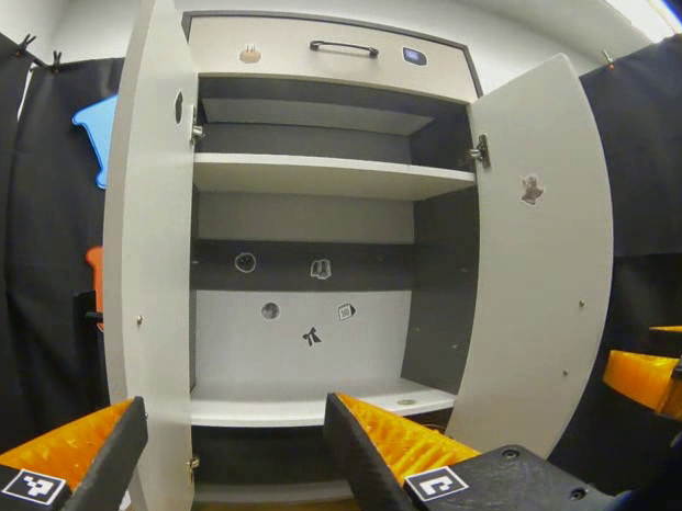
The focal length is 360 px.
1. Give the depth of the point at [346, 368] relative to the camera. (in millimetres) Answer in JSON.
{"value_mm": 744}
2. Would you say the point at [543, 228] or the point at [159, 104] is farther from the camera? Answer in JSON.
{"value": "point at [543, 228]"}
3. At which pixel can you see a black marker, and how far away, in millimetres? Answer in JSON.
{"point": null, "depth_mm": null}
4. At which pixel can you see the back panel, and how far away, in millimetres? Answer in JSON.
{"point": [300, 332], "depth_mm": 709}
5. From where the camera is, is the point at [303, 129] the more distant one compared to the dark handle? Answer in JSON.
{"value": true}
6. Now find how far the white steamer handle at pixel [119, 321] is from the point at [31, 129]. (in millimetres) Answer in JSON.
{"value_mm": null}
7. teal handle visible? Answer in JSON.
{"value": false}
